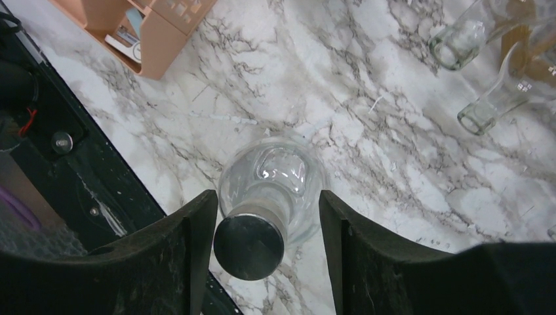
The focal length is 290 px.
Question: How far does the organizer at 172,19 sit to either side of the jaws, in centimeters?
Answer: left 10.7

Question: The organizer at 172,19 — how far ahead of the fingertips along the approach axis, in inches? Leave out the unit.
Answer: 8.8

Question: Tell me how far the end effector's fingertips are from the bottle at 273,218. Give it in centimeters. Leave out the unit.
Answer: 1.9

